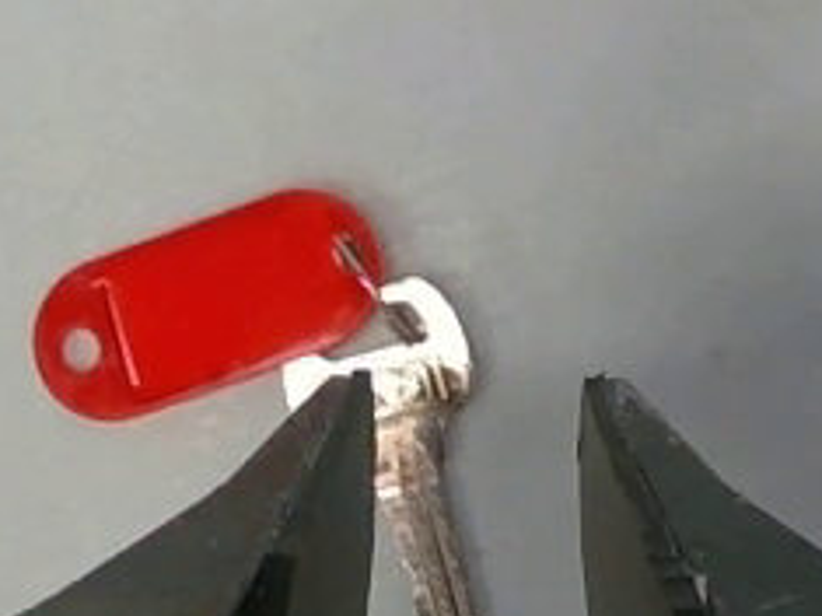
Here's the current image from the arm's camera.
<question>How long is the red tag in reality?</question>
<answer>4.8 centimetres</answer>
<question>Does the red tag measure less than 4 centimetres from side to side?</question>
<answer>yes</answer>
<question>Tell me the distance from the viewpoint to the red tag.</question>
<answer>17.8 centimetres</answer>
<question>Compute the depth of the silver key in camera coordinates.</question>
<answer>18.0 centimetres</answer>
